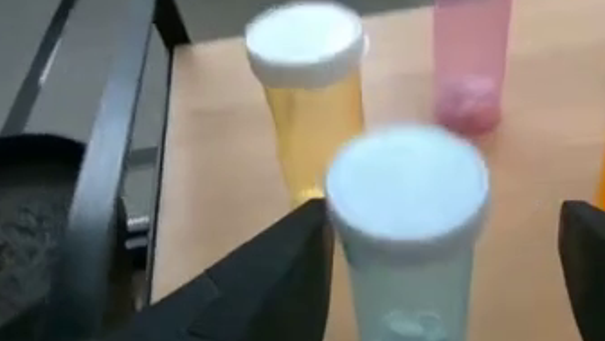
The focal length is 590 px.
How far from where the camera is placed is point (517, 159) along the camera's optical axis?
178 millimetres

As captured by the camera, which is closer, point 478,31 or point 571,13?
point 478,31

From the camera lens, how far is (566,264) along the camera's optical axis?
99mm

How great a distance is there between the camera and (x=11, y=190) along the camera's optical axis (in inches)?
11.80

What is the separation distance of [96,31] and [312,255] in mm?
2466

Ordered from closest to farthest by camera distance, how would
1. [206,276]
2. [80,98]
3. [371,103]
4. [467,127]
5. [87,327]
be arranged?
[206,276], [87,327], [467,127], [371,103], [80,98]

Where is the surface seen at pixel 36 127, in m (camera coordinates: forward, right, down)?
(1.960, -0.816, -0.141)

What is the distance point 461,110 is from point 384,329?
0.310ft

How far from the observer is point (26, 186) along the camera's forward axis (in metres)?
0.300

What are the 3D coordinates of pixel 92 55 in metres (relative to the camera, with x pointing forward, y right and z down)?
(2.240, -0.753, -0.425)

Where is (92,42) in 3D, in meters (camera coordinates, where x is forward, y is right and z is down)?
(2.307, -0.777, -0.486)

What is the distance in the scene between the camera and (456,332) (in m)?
0.113

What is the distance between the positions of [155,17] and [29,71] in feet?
7.190

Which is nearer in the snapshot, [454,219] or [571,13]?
[454,219]

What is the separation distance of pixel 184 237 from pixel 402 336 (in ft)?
0.284

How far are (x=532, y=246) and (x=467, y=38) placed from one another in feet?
0.203

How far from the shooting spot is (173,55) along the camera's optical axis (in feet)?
0.830

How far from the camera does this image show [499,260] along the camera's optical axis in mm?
153

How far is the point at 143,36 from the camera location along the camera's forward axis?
203 millimetres

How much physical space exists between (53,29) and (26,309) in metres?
2.425

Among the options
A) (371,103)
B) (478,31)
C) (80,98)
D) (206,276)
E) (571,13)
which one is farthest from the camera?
(80,98)

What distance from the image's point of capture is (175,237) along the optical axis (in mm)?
179
